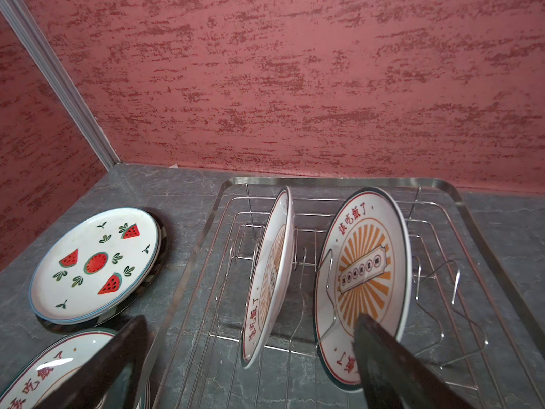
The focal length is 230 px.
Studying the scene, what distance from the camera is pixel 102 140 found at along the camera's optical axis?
614 millimetres

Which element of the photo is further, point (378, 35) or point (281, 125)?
point (281, 125)

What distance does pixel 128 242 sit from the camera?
0.394 m

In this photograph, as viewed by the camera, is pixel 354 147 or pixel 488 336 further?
pixel 354 147

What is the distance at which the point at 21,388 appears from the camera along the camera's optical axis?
256 millimetres

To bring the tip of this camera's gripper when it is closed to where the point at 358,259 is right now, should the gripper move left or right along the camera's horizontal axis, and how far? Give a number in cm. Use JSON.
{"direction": "right", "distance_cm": 10.2}

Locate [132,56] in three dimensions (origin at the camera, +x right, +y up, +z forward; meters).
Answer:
(-0.289, 0.285, 0.436)

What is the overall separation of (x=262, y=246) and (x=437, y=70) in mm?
349

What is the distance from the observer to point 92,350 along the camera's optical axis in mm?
286

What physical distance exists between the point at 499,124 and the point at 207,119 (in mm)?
511

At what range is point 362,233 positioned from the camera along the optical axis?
10.46 inches

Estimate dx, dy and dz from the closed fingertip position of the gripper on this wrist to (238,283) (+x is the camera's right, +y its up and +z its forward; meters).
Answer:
(-0.043, -0.068, 0.266)

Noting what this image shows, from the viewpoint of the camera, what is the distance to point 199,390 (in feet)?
0.893

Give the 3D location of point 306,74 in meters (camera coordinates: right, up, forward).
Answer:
(0.055, 0.207, 0.394)

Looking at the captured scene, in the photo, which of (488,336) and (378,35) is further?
(378,35)

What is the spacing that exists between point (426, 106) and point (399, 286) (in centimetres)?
32.4

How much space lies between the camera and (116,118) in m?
0.562

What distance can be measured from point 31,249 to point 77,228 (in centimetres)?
15.2

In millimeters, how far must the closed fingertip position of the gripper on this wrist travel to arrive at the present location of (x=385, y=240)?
172

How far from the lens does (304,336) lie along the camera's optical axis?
0.306m

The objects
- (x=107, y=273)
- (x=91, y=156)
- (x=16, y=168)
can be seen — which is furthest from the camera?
(x=91, y=156)

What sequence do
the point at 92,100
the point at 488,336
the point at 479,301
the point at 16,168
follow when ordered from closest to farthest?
the point at 488,336, the point at 479,301, the point at 16,168, the point at 92,100

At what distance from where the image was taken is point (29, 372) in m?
0.264

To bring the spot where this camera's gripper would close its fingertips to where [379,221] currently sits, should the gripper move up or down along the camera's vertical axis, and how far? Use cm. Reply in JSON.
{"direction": "up", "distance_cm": 3.3}

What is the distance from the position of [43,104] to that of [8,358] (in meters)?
0.500

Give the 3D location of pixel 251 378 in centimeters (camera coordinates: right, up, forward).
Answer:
(-2.7, -19.5, 27.9)

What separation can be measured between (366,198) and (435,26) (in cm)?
25.1
